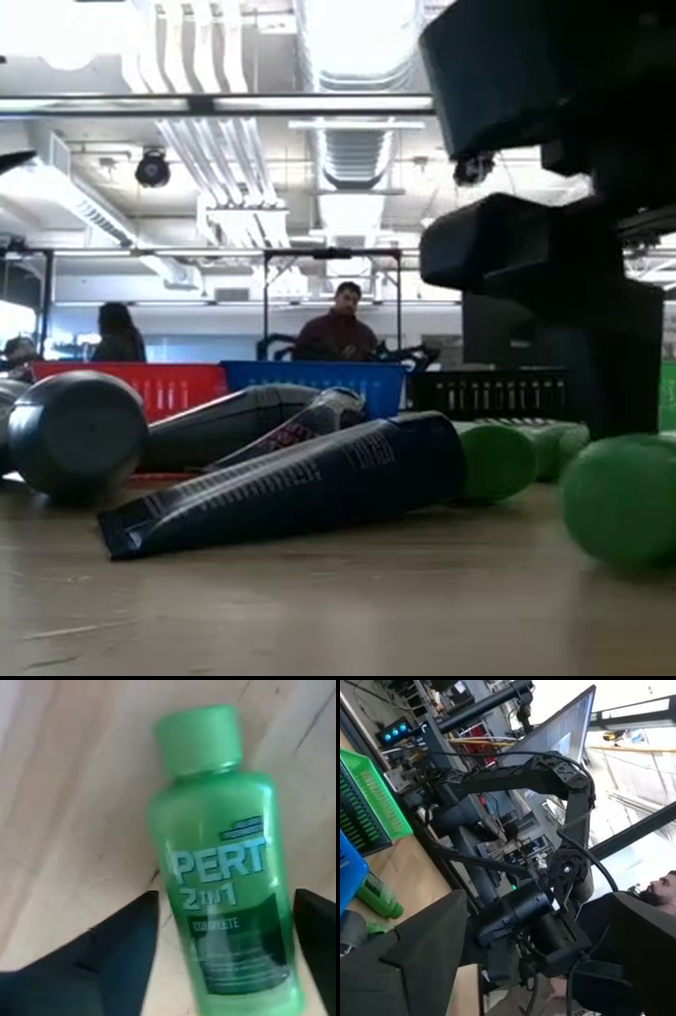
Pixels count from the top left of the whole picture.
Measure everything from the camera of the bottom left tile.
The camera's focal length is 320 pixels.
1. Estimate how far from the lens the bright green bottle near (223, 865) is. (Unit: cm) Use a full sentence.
From where the picture was taken, the bright green bottle near (223, 865) is about 8.5 centimeters away.
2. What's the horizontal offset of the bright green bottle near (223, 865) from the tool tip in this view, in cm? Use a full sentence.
The left/right gap between the gripper fingers and the bright green bottle near (223, 865) measures 0.6 centimeters left.
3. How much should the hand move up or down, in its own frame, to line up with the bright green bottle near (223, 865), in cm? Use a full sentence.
Aligning the fingers with the bright green bottle near (223, 865), as seen in the wrist camera, takes a vertical move of 2.4 centimeters up.
